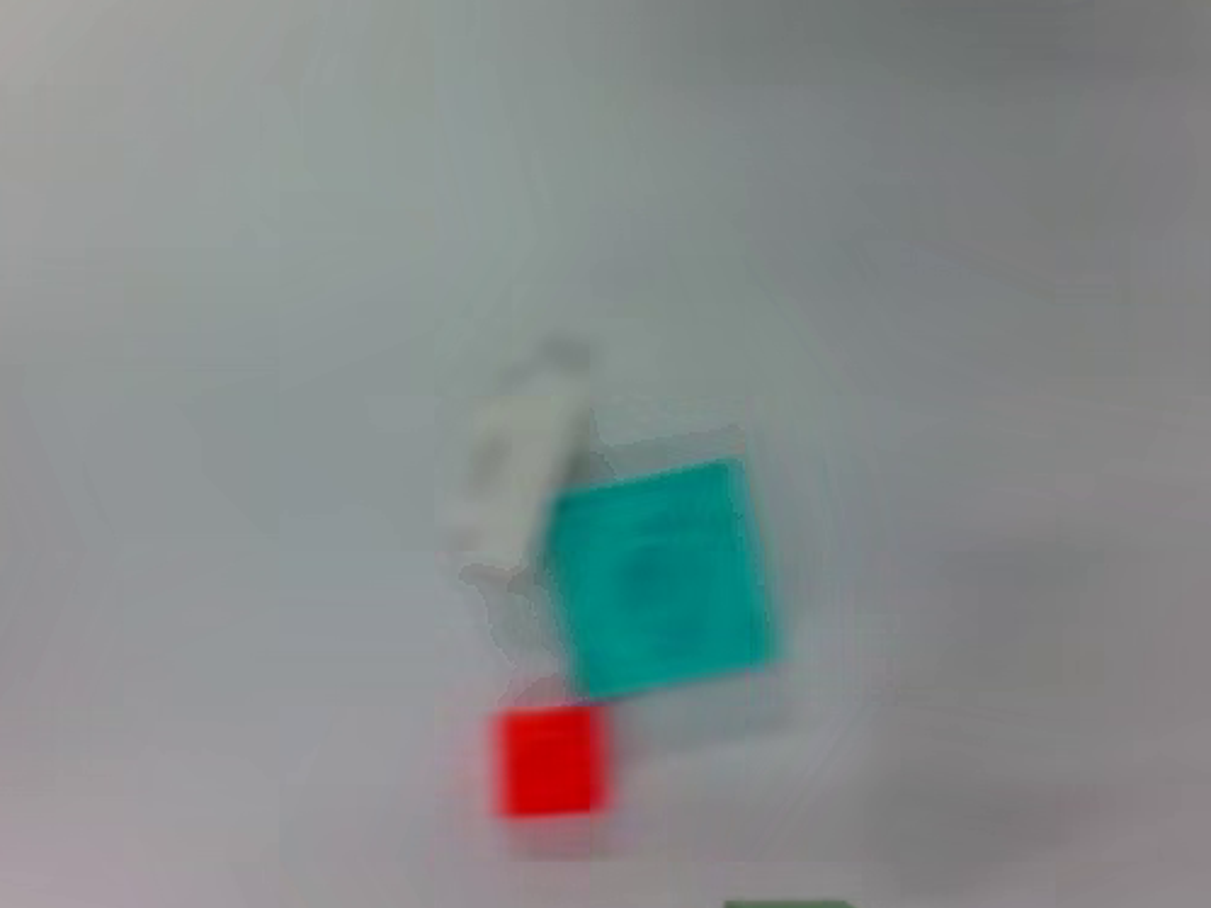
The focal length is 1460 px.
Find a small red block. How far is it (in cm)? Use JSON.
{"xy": [549, 765], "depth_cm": 22.8}
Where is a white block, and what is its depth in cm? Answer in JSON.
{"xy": [515, 464], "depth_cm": 23.3}
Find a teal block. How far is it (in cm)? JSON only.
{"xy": [656, 576], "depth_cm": 23.2}
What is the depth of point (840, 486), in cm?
24.5
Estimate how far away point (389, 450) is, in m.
0.243
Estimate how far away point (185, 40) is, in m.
0.256
